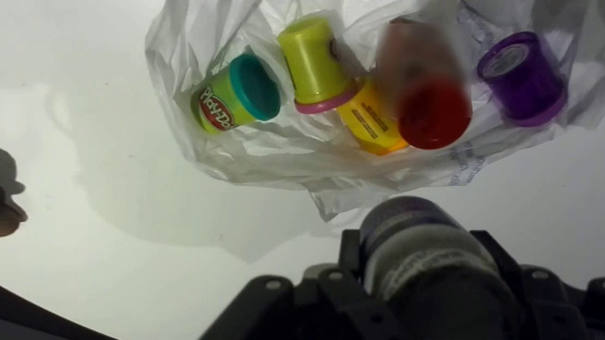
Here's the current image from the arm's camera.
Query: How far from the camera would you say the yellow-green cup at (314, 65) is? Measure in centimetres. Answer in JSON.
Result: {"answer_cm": 27.4}
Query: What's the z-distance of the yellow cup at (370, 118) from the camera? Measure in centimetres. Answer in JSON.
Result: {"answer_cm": 30.6}
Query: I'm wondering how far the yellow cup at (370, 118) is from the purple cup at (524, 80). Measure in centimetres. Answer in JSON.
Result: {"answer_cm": 11.7}
